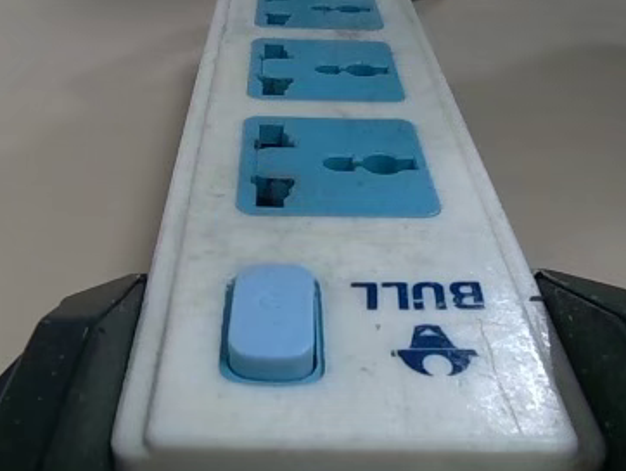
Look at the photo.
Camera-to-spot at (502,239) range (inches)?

4.4in.

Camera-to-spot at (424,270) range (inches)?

4.0in.

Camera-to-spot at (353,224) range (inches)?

4.4in.

